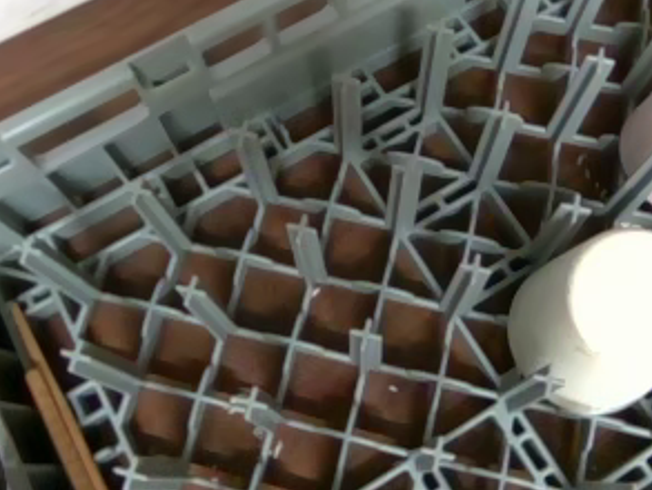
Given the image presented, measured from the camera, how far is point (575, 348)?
28.3 cm

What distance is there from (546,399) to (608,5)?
0.813ft

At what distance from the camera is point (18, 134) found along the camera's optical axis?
1.087 ft

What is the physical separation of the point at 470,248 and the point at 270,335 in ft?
0.377

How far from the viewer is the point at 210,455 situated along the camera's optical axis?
0.369 meters

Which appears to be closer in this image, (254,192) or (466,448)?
(466,448)

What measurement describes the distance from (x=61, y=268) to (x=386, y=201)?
6.74 inches

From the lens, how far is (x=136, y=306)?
0.384 meters

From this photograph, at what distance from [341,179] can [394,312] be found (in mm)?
80

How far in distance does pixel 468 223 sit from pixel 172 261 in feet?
0.526

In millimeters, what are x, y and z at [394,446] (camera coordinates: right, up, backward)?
(34, -100, -361)

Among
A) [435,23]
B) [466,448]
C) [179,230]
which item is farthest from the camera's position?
[435,23]

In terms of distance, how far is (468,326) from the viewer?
373 millimetres

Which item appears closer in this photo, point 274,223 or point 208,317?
point 208,317

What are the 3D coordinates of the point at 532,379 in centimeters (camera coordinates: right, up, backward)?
(9.2, -6.0, -32.0)

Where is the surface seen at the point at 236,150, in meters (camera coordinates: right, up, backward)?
(-0.047, 0.050, -0.384)

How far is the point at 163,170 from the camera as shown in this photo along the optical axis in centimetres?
40.5

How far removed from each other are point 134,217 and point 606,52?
291 millimetres

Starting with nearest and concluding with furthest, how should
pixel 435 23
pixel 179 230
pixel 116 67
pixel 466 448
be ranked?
pixel 116 67
pixel 466 448
pixel 179 230
pixel 435 23

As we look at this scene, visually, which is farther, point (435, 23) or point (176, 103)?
point (435, 23)

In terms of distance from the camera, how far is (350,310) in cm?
38.7

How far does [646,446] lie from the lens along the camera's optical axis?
34.8 centimetres

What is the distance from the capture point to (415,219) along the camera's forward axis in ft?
1.262
